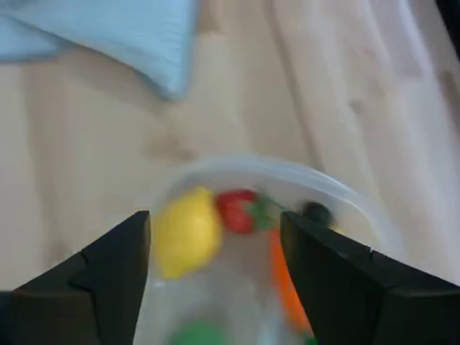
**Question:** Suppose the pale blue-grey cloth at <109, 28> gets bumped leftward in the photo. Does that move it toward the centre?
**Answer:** No

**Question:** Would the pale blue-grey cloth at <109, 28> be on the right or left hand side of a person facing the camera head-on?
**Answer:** Right

